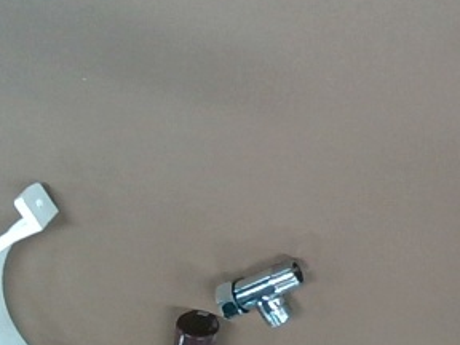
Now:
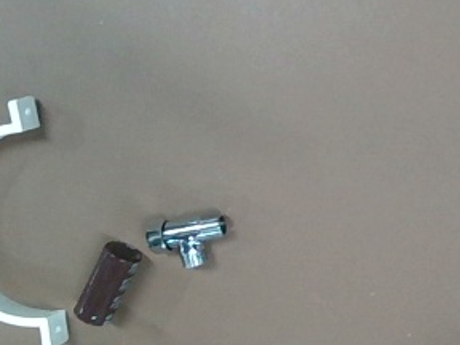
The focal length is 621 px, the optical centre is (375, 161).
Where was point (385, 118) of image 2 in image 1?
[454, 111]
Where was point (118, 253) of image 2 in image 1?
[194, 330]
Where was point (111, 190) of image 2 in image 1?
[161, 261]
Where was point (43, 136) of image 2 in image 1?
[66, 220]
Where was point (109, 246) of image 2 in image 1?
[181, 322]
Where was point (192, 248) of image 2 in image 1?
[273, 307]
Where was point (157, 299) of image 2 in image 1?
out of view
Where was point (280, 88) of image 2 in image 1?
[319, 105]
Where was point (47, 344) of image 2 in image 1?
out of view
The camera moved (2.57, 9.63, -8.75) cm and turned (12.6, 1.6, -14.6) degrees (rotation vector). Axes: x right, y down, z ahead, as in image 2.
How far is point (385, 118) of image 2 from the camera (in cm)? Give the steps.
In image 1: (454, 111)
Lens distortion: small
With the camera's turn undone = (454, 111) rotated by (-12.6, -1.6, 14.6) degrees = (430, 266)
Parallax in y = 266 - 118 = 148 px
Pixels from centre = 266 - 161 = 105 px
Depth = (focal length * move down - pixels from centre * move ahead) / parallax = (621 * 9.63 - 105 * (-8.75)) / 148 = (5980.23 - (-918.75)) / 148 = 6898.98 / 148 = 46.6 cm
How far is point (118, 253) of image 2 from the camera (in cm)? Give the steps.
In image 1: (194, 330)
Lens distortion: small
With the camera's turn undone = (194, 330) rotated by (-12.6, -1.6, 14.6) degrees = (101, 429)
Parallax in y = 429 - 253 = 176 px
Pixels from centre = 429 - 161 = 268 px
Depth = (focal length * move down - pixels from centre * move ahead) / parallax = (621 * 9.63 - 268 * (-8.75)) / 176 = (5980.23 - (-2345)) / 176 = 8325.23 / 176 = 47.3 cm
